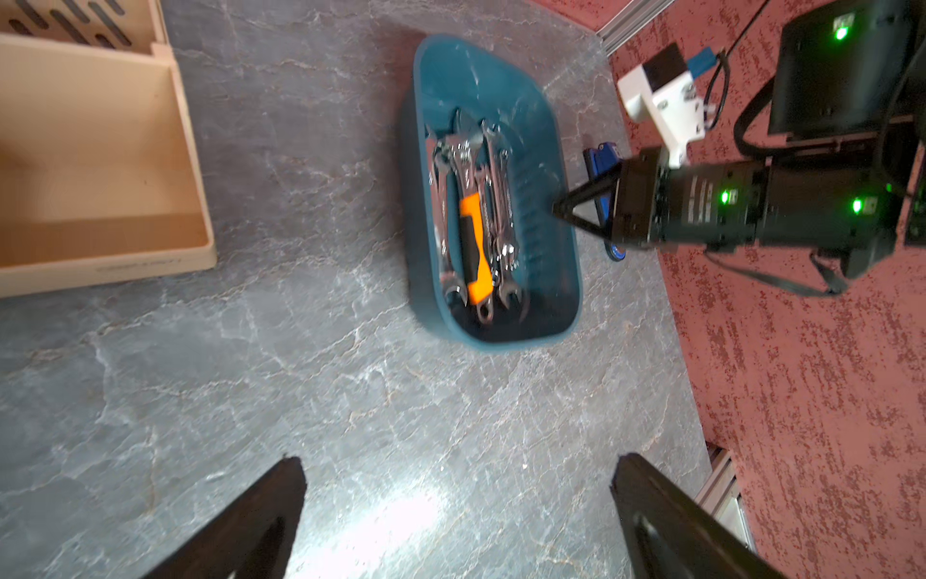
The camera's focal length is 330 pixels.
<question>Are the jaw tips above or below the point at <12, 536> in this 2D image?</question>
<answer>above</answer>
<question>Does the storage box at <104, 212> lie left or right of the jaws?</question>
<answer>left</answer>
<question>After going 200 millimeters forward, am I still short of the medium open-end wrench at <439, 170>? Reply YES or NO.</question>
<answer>YES</answer>
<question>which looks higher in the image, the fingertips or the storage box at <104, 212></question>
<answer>the storage box at <104, 212></answer>
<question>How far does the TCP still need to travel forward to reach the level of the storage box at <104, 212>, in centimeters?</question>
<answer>about 11.5 centimeters</answer>
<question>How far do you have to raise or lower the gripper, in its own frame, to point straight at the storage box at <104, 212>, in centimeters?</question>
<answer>4.2 centimeters up</answer>
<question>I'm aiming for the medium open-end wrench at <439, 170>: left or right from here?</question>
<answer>left</answer>
